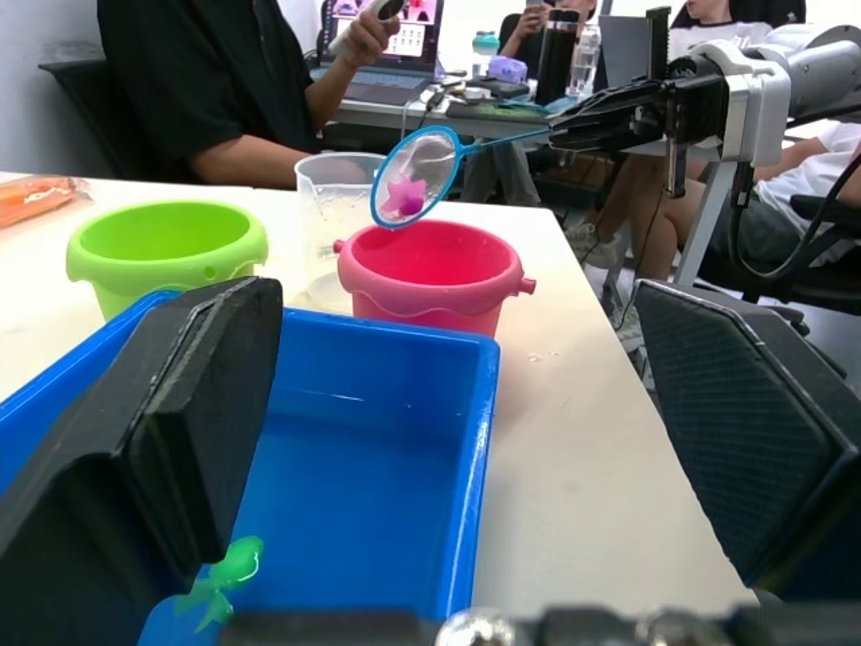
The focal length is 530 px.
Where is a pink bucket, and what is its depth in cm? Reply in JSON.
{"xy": [435, 275], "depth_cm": 38.3}
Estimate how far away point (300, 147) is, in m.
1.031
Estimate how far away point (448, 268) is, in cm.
37.9
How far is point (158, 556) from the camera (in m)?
0.063
